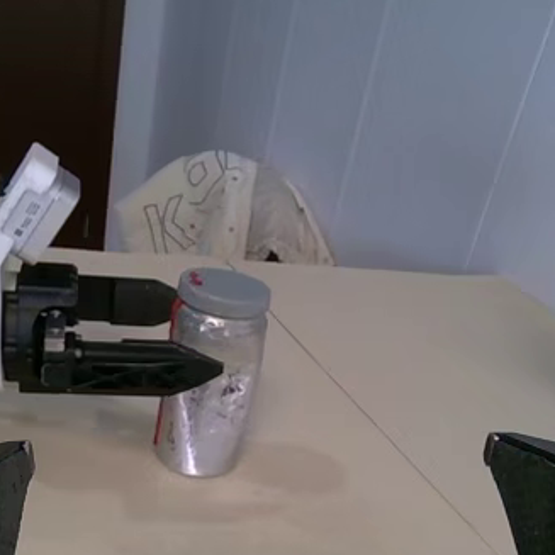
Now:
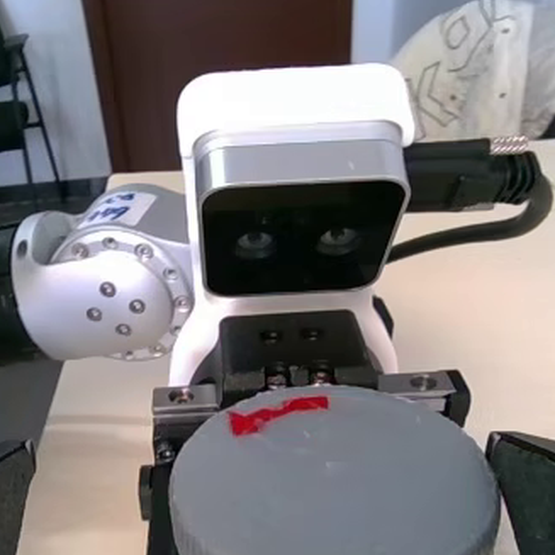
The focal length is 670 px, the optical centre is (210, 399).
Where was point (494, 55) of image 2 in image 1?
[226, 196]
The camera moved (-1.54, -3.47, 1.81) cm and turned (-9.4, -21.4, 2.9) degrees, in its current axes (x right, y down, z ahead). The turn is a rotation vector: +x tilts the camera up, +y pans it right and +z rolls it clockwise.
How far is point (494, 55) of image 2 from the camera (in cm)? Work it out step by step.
In image 1: (226, 196)
Lens distortion: too large to triangulate
Depth ≈ 116.3 cm
